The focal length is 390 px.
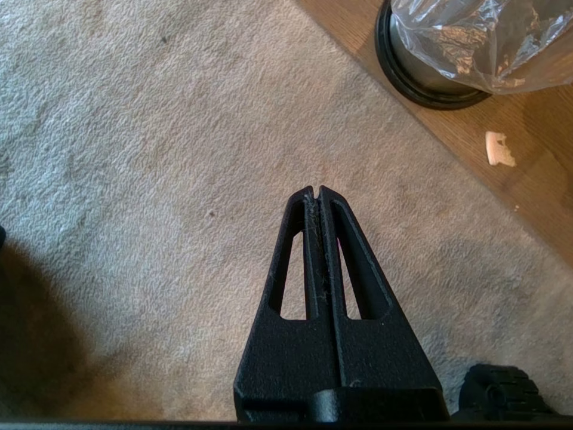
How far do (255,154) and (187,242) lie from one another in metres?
0.18

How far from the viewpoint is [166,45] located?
0.61m

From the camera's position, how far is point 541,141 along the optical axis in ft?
2.09

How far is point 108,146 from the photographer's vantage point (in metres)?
0.62

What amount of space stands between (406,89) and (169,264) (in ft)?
1.52

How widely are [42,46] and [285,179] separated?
43.6 centimetres

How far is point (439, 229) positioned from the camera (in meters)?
0.63

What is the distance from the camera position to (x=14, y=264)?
617 millimetres

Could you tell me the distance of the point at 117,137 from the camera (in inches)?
24.24

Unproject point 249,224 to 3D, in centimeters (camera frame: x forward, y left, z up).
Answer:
(62.4, 6.0, -1.6)

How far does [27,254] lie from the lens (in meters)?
0.62

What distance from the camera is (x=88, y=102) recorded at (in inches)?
24.16

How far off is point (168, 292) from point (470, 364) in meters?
0.51

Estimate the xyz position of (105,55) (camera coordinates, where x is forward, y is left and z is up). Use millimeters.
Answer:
(613, 285, 251)

